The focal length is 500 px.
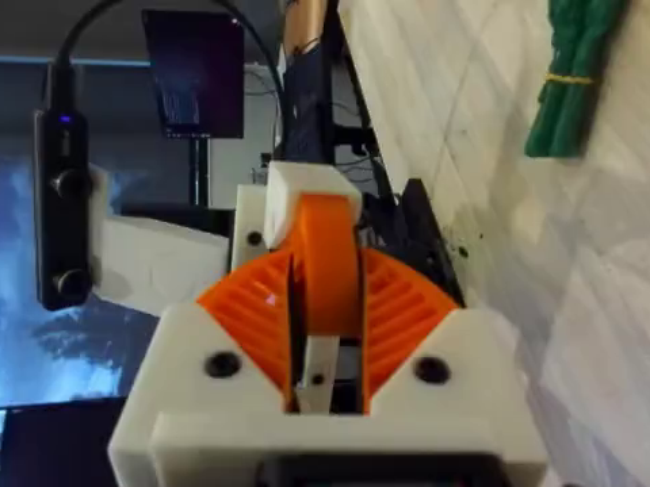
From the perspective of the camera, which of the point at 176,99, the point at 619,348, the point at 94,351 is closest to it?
the point at 619,348

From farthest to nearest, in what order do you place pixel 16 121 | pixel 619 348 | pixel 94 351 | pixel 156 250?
pixel 16 121
pixel 94 351
pixel 156 250
pixel 619 348

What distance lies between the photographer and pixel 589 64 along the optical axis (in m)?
0.261

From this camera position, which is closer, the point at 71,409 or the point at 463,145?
the point at 463,145

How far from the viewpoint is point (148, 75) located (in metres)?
2.958

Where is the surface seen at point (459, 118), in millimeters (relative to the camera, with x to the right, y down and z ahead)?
(112, -105, 416)

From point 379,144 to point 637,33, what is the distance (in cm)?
37.8

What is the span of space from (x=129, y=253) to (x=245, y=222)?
9.2cm

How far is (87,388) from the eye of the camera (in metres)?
2.161

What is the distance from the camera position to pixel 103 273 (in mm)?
305

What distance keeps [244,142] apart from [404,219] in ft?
6.730

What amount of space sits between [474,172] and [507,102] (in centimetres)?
6.4

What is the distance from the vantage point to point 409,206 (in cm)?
49.7

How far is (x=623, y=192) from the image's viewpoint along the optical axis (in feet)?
0.839

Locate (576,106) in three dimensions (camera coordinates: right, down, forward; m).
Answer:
(0.135, -0.074, 0.269)

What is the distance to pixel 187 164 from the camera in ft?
9.118

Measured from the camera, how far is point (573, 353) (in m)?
0.295

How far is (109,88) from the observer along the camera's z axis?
2870mm

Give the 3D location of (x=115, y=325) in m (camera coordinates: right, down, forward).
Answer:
(-0.966, 0.379, 2.272)

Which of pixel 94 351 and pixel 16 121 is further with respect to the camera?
pixel 16 121

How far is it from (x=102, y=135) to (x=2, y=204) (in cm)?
65.1

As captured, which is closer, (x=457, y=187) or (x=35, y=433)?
(x=457, y=187)

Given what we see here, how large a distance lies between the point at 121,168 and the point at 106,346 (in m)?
1.007
